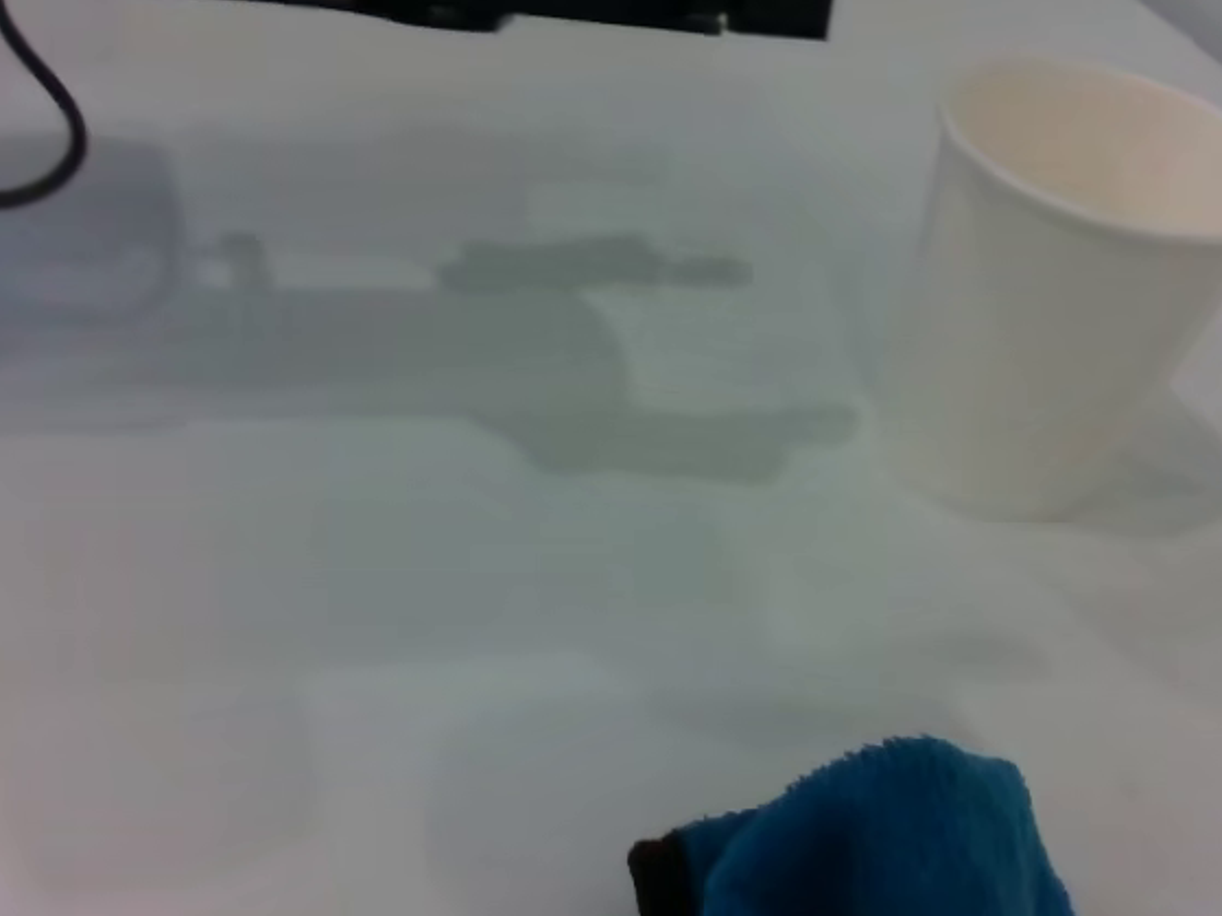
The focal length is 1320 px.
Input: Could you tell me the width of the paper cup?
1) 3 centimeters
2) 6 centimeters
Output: 2
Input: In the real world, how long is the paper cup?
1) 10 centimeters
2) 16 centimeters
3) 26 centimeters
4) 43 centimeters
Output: 1
